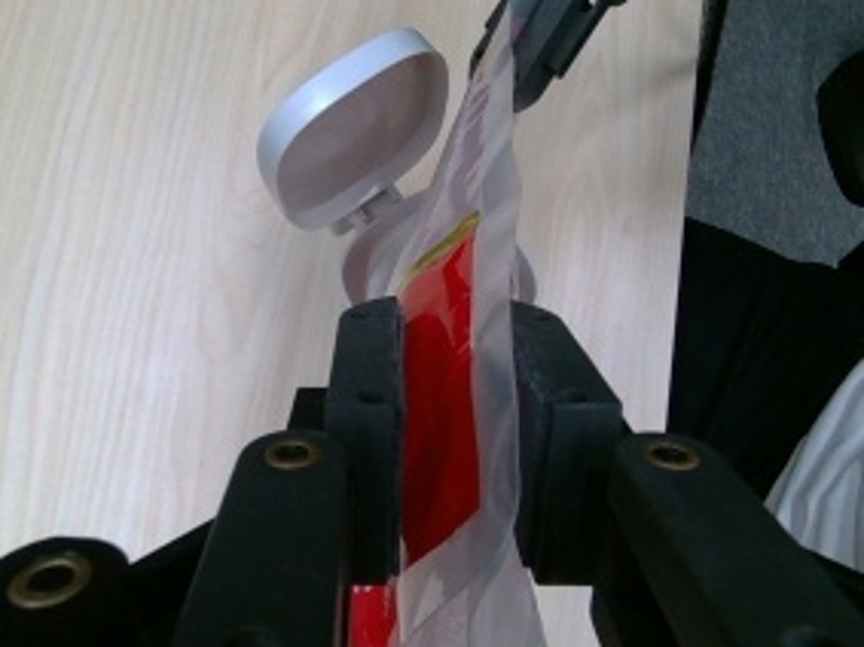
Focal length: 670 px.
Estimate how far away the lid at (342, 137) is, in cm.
23.3
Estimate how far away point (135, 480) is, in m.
0.358
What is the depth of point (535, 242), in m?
0.383
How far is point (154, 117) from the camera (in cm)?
39.4
